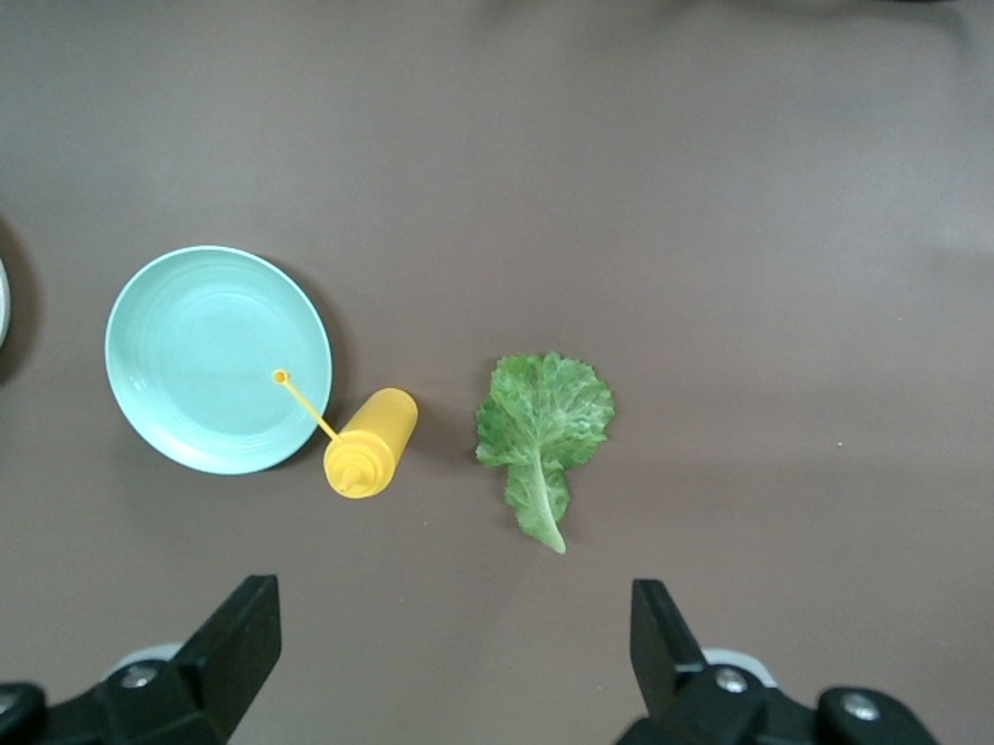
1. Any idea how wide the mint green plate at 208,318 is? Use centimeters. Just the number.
19.7
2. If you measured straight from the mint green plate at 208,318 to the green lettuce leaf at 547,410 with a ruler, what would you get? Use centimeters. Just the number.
30.6
